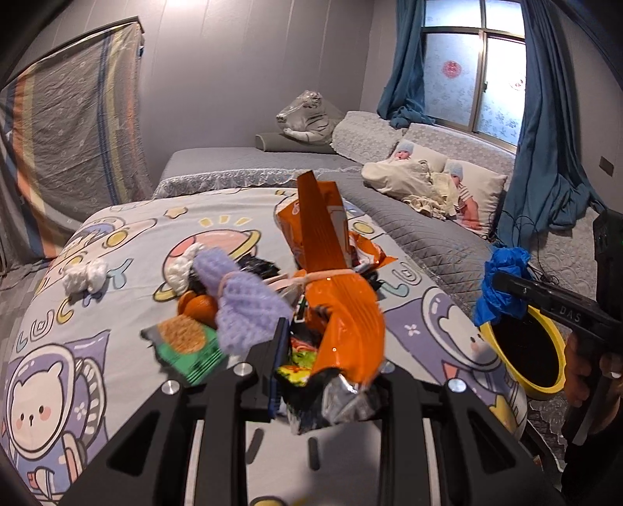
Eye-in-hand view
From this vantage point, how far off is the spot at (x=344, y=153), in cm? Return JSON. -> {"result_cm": 201.3}
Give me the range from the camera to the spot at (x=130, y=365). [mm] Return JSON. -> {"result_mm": 175}
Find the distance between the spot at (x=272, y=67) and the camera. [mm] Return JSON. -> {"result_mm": 1623}
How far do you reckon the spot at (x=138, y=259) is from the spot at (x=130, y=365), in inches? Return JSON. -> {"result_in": 7.8}
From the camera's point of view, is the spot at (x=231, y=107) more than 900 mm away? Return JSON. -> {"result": true}
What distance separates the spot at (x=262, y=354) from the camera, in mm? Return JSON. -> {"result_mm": 89}
